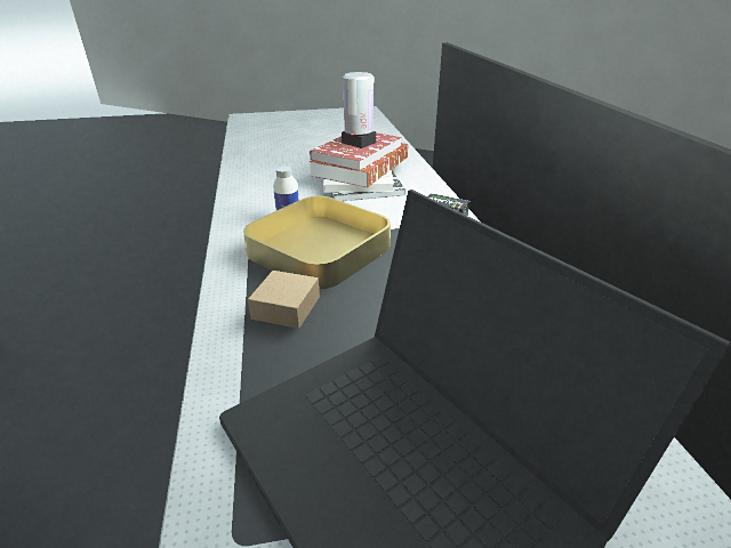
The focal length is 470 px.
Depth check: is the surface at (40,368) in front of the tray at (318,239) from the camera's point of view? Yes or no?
No
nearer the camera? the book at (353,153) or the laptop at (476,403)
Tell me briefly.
Looks like the laptop.
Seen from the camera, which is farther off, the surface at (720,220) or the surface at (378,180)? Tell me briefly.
I think the surface at (378,180).
